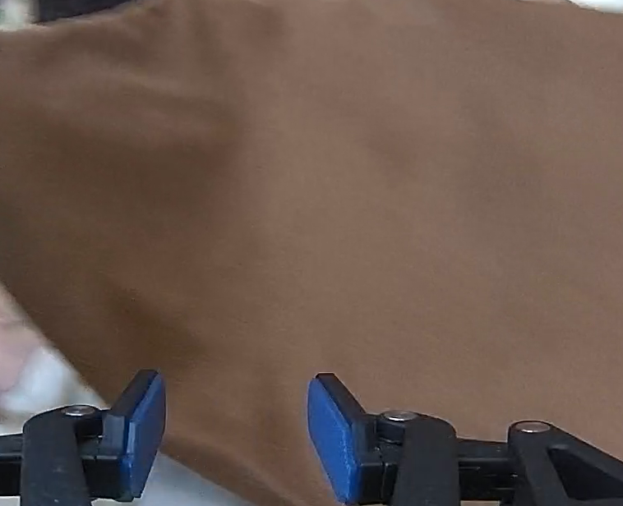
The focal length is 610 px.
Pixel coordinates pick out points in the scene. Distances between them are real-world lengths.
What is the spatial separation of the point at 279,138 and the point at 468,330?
0.146 meters

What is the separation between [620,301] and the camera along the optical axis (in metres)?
0.230

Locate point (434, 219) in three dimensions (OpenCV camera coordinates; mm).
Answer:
(56, -15, 274)

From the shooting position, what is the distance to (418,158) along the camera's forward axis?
0.979 feet

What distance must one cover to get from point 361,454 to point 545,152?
0.245 metres

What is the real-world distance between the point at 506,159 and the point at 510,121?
0.028m

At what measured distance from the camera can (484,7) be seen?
1.203 ft

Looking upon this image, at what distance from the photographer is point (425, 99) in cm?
32.3

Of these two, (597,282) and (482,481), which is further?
(597,282)

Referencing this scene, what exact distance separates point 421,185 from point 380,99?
0.068m

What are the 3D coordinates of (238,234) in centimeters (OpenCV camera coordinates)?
(-3.3, -0.8, 27.7)

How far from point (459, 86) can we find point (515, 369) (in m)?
0.172

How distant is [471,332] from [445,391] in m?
0.028

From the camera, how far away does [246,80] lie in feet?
1.123

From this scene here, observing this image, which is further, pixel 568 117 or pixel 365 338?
pixel 568 117

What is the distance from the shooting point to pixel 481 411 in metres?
0.214

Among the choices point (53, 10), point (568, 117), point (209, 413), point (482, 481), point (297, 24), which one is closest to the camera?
point (482, 481)

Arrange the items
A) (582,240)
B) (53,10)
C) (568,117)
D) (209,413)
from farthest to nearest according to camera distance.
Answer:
(53,10) > (568,117) > (582,240) > (209,413)

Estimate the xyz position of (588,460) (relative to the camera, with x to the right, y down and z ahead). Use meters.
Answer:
(0.040, 0.029, 0.077)

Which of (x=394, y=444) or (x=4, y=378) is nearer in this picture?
(x=394, y=444)

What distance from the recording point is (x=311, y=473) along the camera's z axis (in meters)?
0.211

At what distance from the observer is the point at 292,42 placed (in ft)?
1.210

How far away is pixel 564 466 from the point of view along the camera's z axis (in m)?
0.079
